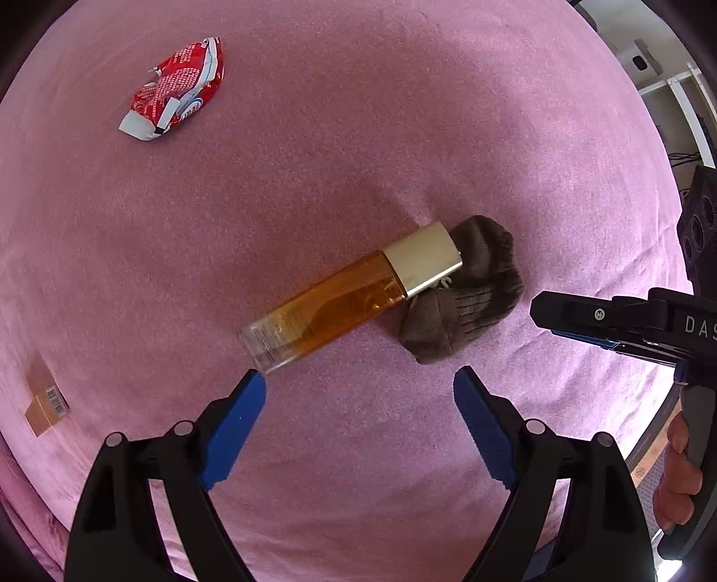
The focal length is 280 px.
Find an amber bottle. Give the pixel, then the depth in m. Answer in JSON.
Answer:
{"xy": [331, 310], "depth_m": 0.144}

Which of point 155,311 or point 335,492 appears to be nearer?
point 155,311

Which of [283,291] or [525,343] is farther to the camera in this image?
[525,343]

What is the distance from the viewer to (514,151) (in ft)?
0.510

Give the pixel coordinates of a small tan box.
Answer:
[45, 400]

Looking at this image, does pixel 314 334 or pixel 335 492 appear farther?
pixel 335 492

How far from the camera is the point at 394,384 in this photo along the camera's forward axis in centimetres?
16.2

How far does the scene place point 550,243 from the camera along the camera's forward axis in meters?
0.165

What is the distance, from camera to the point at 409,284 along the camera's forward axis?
14.6 centimetres

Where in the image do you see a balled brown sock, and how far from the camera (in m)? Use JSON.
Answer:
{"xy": [471, 301], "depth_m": 0.154}

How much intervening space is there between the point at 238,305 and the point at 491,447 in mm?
143

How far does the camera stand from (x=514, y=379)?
0.566 ft

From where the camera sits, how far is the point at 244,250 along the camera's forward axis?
14.5 centimetres

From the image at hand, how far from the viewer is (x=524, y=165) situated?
0.157 m

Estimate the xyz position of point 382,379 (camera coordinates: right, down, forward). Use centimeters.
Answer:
(1.3, 4.9, 16.1)

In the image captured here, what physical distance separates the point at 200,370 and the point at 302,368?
68mm

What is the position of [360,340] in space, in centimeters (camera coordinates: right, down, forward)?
(0.0, 2.4, 15.7)

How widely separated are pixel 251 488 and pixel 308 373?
0.113 metres

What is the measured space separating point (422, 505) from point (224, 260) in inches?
9.24

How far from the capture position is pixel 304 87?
13.7 centimetres

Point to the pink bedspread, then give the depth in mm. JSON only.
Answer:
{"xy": [358, 134], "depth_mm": 144}
